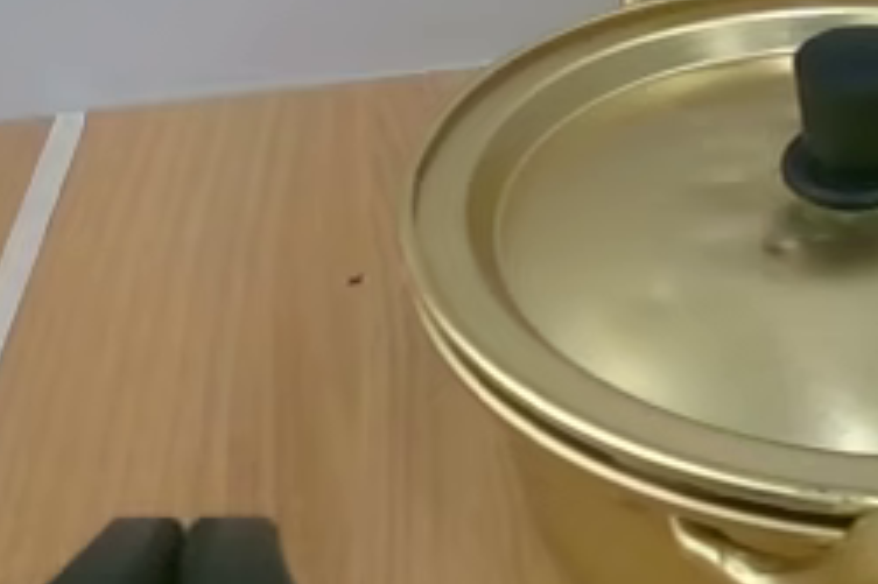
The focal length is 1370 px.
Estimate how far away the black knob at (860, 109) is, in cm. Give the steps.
Actual span ≈ 3.2 cm
Edges: (860, 26), (860, 208)
Span in pixels = 208 - 26 = 182 px
Depth = focal length × actual span / span in pixels = 1370 × 3.2 / 182 = 24.1 cm
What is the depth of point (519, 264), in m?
0.26
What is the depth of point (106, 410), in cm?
35.1
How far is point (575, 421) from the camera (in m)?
0.22
